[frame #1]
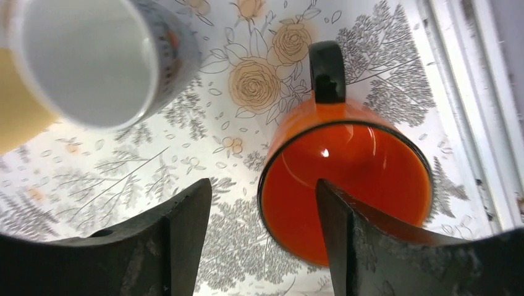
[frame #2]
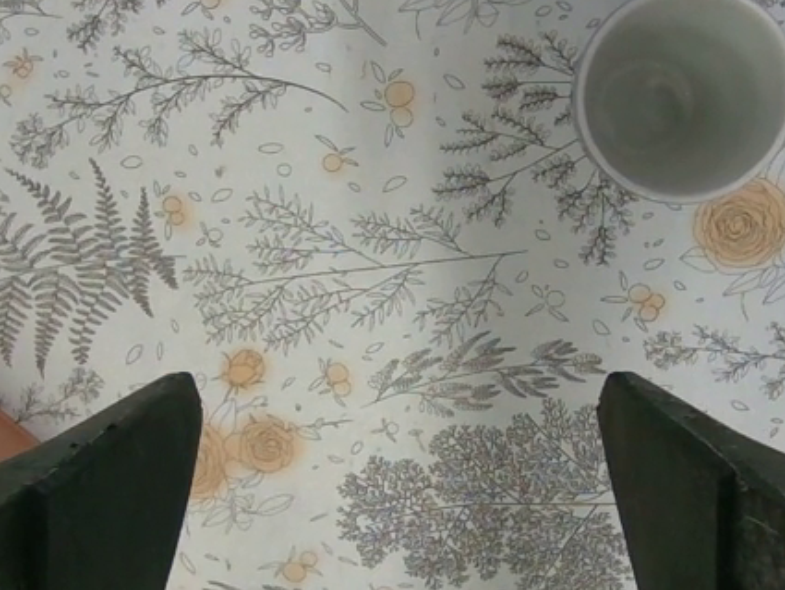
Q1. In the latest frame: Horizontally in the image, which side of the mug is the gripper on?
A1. left

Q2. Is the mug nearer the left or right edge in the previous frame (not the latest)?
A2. left

